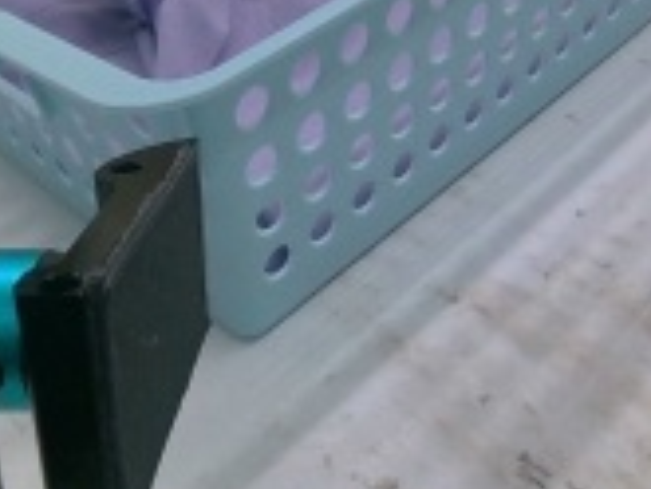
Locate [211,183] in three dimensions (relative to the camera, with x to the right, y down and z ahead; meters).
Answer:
(-0.023, -0.013, 0.178)

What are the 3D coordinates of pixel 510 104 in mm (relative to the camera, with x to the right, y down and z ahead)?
(56, -42, 255)

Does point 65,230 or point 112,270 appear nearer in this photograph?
point 112,270

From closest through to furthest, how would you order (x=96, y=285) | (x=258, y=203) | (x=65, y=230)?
1. (x=96, y=285)
2. (x=258, y=203)
3. (x=65, y=230)

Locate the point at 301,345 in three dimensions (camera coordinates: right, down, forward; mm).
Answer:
(-6, 25, 220)

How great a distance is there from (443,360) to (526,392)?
22 mm

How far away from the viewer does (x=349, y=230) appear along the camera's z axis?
0.226 metres

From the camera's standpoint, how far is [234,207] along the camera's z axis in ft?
0.614

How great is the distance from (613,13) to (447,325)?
0.130 metres

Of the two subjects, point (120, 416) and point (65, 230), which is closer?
point (120, 416)

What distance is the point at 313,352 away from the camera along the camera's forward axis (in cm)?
21.8

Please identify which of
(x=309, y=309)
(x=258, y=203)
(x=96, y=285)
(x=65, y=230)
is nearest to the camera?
(x=96, y=285)

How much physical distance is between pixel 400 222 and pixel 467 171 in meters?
0.032

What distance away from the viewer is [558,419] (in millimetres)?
196

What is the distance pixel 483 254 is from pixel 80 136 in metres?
0.110

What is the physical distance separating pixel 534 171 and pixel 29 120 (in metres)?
0.147

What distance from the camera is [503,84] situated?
250 millimetres

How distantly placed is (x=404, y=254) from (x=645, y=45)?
0.133m

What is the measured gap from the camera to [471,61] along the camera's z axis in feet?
0.744

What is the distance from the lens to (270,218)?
0.663ft

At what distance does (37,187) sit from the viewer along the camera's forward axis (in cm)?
27.9

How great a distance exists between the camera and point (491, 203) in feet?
0.818
